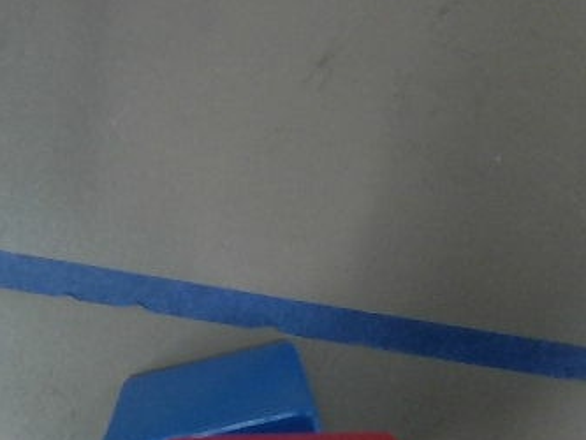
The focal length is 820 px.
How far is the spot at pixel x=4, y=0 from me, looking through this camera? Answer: 7.9 inches
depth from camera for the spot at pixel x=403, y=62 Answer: 8.3 inches
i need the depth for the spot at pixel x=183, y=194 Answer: 8.3 inches
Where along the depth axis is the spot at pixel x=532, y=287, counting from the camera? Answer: 8.8 inches
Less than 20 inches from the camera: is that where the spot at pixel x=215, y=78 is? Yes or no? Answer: yes
